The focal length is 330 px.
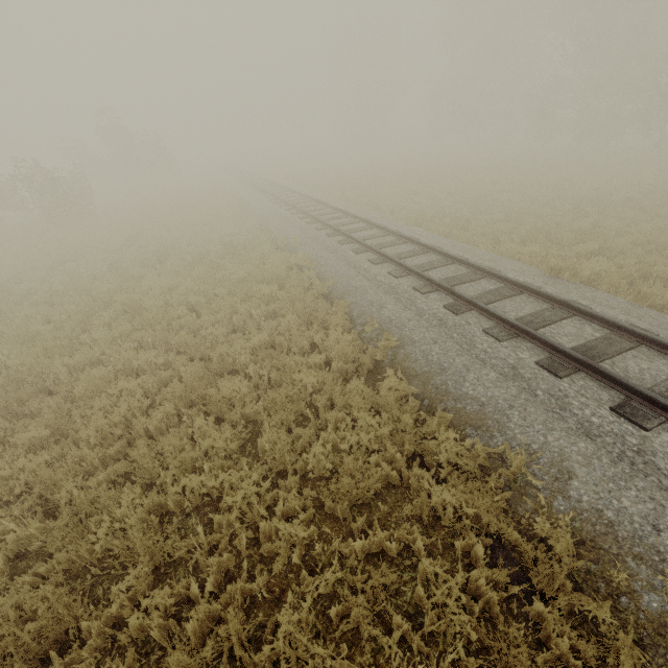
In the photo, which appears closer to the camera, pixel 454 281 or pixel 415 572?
pixel 415 572

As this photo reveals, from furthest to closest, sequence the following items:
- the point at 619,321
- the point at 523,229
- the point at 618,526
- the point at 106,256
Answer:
the point at 106,256, the point at 523,229, the point at 619,321, the point at 618,526

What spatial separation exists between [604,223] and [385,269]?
968 centimetres

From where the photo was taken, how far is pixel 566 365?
18.2ft

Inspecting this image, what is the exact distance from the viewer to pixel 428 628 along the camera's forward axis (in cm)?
313

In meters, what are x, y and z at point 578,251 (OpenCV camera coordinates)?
(7.65, -2.60, 10.45)

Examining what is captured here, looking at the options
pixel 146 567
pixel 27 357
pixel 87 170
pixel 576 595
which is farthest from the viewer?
pixel 87 170

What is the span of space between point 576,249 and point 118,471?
13223 mm

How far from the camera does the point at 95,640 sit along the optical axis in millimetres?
3426

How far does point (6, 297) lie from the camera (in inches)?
448

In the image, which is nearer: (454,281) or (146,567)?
(146,567)

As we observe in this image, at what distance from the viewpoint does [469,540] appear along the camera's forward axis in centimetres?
391

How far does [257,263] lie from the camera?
12445 millimetres

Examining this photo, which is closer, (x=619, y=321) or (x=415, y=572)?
(x=415, y=572)

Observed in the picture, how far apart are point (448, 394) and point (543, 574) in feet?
8.90

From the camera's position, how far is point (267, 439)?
505cm

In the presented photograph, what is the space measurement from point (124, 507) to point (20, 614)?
1.24 m

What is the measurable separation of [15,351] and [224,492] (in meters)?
7.65

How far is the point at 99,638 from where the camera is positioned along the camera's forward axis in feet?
11.4

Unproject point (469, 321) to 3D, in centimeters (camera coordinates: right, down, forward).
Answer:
(286, -25, 707)

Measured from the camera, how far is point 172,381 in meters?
7.18

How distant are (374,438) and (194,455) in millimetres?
2638
